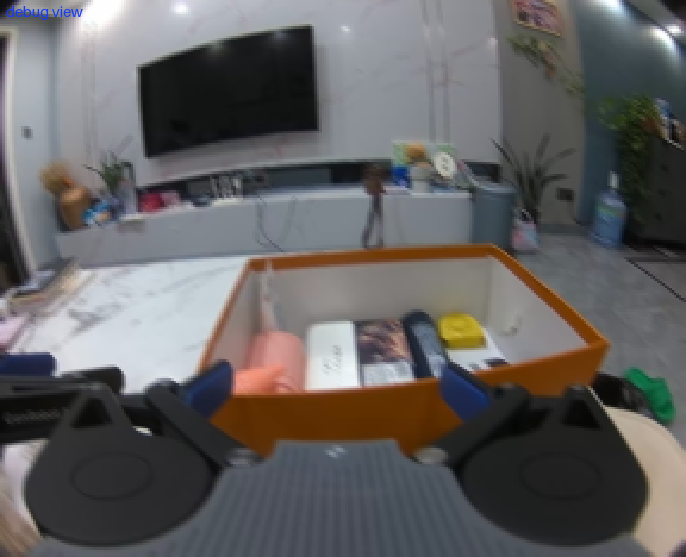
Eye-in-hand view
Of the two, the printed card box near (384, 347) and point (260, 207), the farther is point (260, 207).
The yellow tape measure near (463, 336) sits 0.352 metres from the camera.
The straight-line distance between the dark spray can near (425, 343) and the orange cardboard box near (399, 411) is 0.170 metres.
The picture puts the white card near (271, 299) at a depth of 0.315 metres.
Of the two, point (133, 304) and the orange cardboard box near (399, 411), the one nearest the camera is the orange cardboard box near (399, 411).
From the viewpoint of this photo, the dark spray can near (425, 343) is 0.328 metres away.
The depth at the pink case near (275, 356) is 0.289 metres.
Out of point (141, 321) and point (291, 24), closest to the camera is point (141, 321).
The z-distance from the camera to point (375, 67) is 1.579 metres.
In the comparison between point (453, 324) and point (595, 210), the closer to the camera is point (453, 324).
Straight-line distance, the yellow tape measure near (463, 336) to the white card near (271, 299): 0.220 metres.
